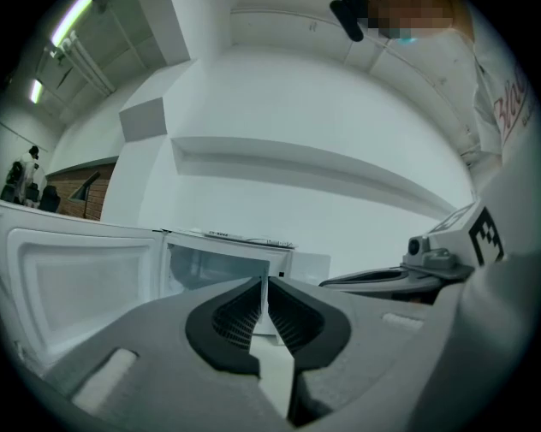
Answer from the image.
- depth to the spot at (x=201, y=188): 67.4cm
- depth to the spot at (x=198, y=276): 49.3cm
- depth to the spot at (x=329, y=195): 71.1cm
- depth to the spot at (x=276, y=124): 57.9cm
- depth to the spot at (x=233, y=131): 56.0cm
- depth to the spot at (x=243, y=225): 65.8cm
